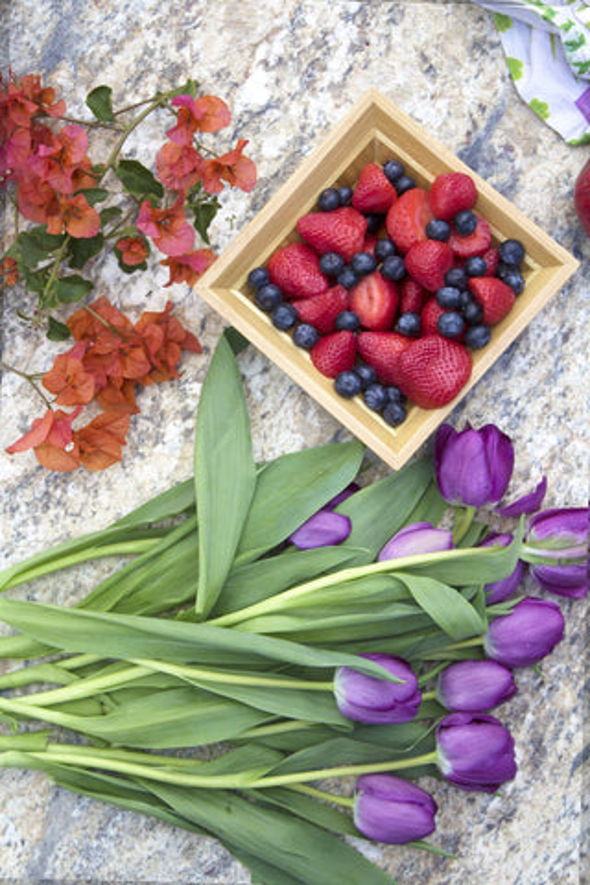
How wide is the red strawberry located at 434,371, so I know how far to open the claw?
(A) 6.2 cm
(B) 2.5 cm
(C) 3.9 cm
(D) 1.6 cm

(C) 3.9 cm

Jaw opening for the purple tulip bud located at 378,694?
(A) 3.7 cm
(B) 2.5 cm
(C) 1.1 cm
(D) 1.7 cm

(A) 3.7 cm

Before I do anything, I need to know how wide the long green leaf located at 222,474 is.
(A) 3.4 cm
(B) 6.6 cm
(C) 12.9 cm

(A) 3.4 cm

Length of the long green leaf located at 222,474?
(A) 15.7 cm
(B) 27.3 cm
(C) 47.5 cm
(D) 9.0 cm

(A) 15.7 cm

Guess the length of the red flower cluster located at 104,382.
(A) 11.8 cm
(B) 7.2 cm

(A) 11.8 cm

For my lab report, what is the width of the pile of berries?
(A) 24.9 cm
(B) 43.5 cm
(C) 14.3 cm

(C) 14.3 cm

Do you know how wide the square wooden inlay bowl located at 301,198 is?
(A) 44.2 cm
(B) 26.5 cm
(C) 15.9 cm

(C) 15.9 cm

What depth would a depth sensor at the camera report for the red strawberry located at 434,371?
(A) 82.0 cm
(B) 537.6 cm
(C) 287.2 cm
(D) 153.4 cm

(A) 82.0 cm

